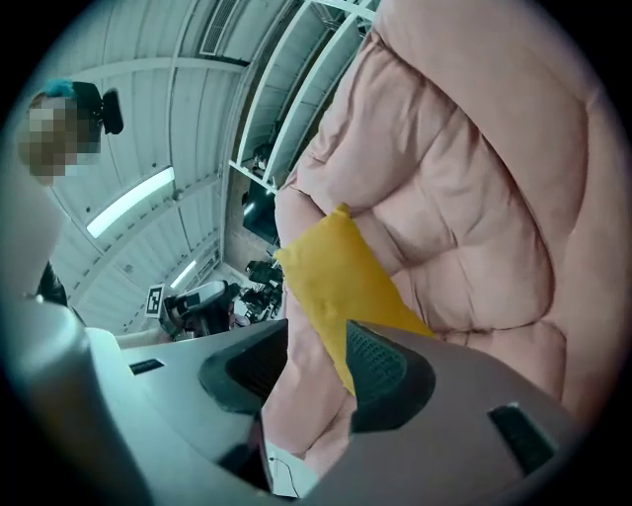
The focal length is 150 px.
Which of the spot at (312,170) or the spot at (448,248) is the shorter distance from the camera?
The spot at (448,248).
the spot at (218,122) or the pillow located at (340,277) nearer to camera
The pillow located at (340,277).
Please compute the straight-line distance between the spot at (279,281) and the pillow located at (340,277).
252 centimeters.
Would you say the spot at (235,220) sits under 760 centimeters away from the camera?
Yes.
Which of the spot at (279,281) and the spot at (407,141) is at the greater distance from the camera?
The spot at (279,281).
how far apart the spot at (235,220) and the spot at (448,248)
384 centimeters.
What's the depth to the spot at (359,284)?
22 centimeters.
